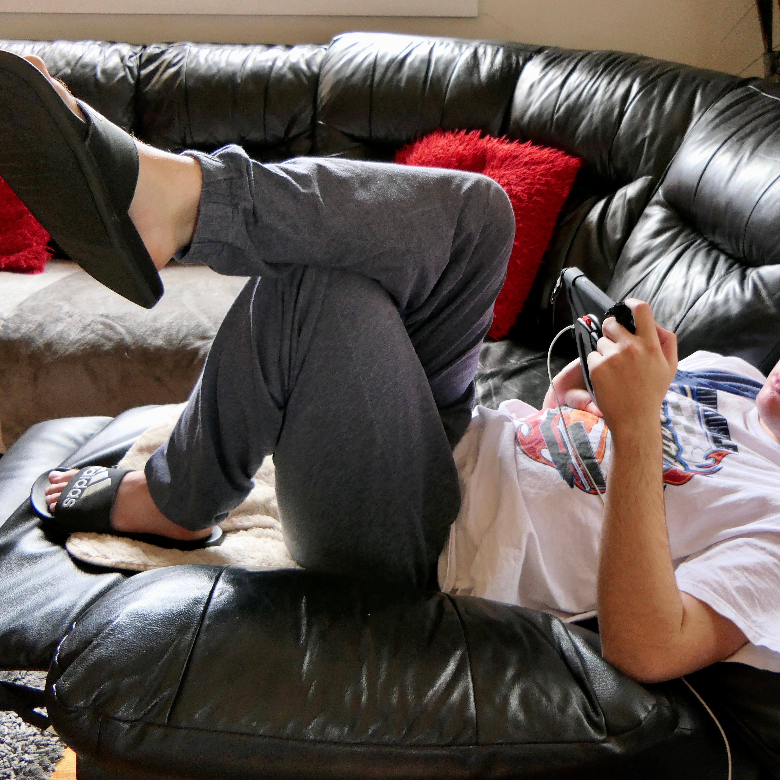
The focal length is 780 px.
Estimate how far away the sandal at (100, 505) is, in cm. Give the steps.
Edges: (30, 501), (222, 530)
True span ≈ 27.4 cm
Span in the image = √((222 - 30)² + (530 - 501)²) = 194 px
Distance = focal length × true span / span in the image = 780 × 27.4 / 194 = 110.2 cm
